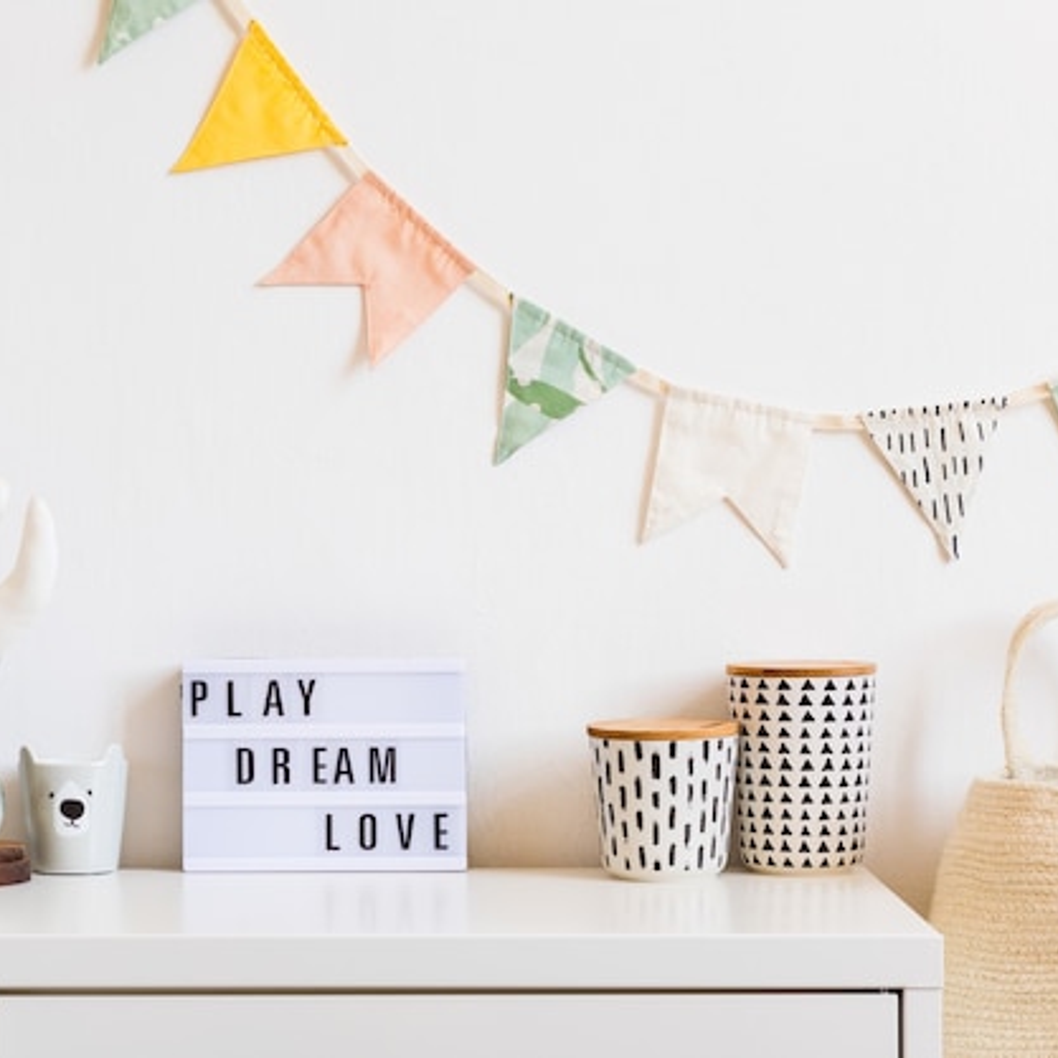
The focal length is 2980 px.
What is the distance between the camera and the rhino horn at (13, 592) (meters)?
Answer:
~2.13 m.
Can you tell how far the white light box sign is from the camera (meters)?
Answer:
~2.34 m.
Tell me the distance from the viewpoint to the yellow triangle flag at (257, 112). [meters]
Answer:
~2.40 m.
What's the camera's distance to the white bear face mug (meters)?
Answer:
~2.32 m.
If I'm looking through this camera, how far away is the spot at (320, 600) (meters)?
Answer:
~2.39 m.
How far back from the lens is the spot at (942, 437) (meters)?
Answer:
~2.37 m.
